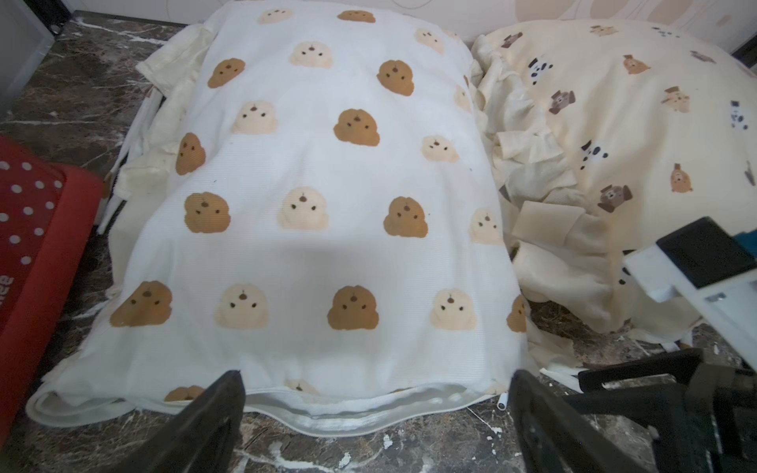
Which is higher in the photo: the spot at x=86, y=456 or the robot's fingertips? The robot's fingertips are higher in the photo.
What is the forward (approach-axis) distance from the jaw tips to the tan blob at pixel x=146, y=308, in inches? I'd say 3.7 inches.
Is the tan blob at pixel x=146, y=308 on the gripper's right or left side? Looks like left.
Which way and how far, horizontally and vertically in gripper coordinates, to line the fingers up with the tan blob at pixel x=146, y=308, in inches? The gripper should go 6.9 inches left and 1.9 inches down.
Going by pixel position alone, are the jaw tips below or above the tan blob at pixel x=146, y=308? The jaw tips appear below the tan blob at pixel x=146, y=308 in the picture.
